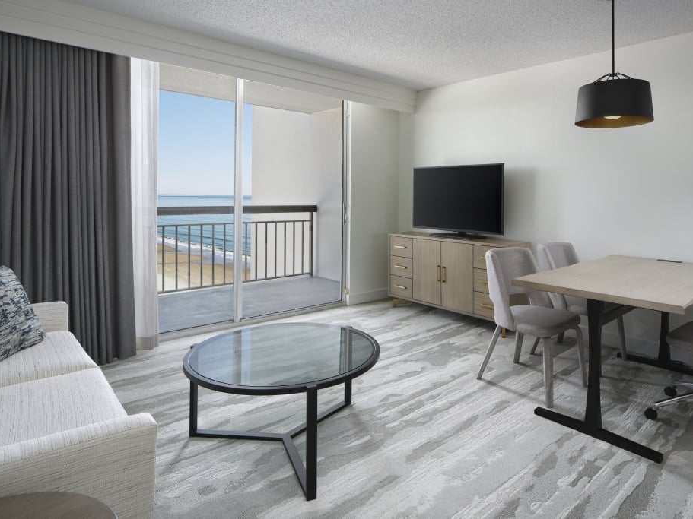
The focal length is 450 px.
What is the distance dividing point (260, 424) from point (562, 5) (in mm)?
3103

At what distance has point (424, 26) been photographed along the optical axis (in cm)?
323

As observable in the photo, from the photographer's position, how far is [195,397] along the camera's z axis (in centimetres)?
233

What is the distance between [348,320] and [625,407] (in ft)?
8.30

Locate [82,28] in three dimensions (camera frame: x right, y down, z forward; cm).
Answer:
(-175, -154, 307)

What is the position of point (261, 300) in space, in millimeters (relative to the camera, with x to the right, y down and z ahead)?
(-975, 472, 5225)

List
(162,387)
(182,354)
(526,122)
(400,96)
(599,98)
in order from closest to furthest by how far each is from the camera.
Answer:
(599,98) → (162,387) → (182,354) → (526,122) → (400,96)

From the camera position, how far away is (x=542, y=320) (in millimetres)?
2793

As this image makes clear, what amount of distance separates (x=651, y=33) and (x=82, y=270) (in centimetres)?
442

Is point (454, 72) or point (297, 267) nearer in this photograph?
point (454, 72)

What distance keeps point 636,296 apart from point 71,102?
362cm

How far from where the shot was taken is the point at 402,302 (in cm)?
527

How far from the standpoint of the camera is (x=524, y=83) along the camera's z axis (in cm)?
417

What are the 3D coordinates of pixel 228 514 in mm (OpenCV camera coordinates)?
(-454, 985, 1762)

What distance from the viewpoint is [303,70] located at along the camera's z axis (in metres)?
4.21

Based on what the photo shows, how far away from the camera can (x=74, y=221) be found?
3.17 m

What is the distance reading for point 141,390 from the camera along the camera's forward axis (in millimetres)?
2905

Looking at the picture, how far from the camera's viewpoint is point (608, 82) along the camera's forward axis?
2221 mm

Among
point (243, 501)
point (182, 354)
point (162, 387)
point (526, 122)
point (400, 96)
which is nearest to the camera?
point (243, 501)

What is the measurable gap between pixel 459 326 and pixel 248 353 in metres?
2.54

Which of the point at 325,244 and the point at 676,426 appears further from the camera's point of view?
the point at 325,244

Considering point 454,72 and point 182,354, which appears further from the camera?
point 454,72

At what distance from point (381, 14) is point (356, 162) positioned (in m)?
2.14
